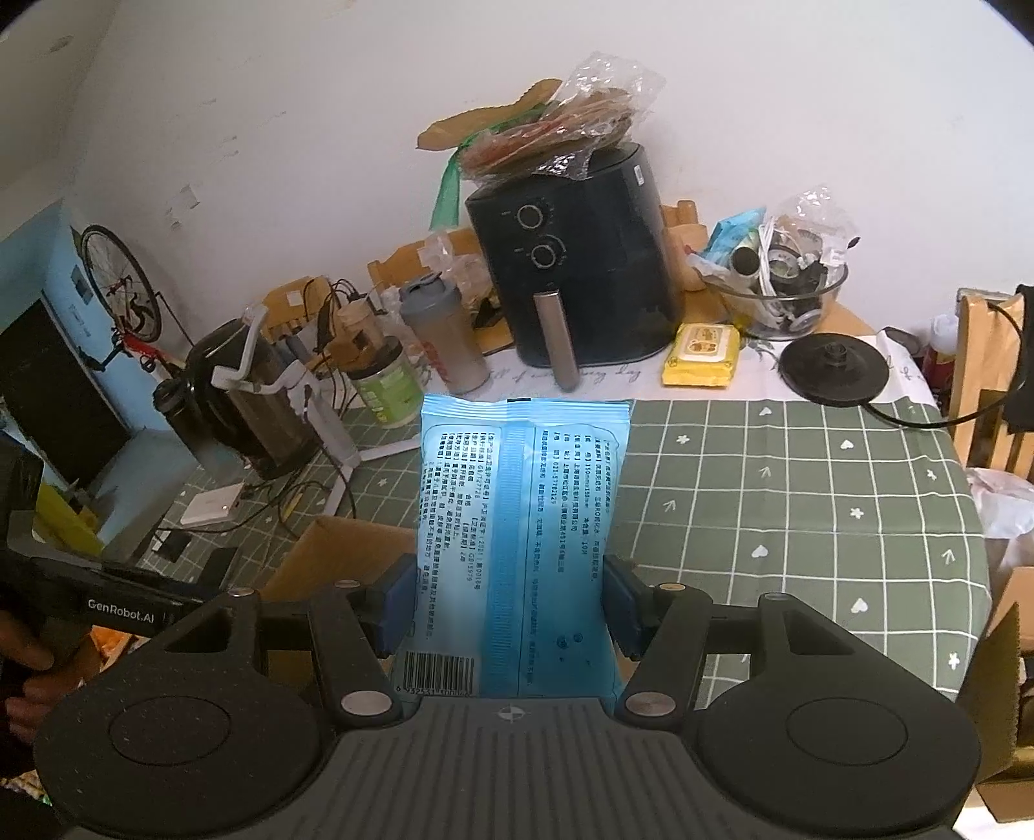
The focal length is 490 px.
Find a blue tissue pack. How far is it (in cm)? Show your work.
Pixel: (518, 479)
Edges: (417, 547), (603, 554)
Apparent span = √((603 - 417)² + (554 - 547)²) = 186 px
Actual span ≈ 5.3 cm
Distance from the camera = focal length × actual span / apparent span = 490 × 5.3 / 186 = 14.0 cm
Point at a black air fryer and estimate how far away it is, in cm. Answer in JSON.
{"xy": [583, 240], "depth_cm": 55.5}
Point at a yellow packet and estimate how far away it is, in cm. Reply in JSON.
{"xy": [705, 351], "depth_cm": 57.6}
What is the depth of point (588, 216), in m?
0.534
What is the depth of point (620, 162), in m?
0.510
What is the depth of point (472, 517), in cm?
13.6
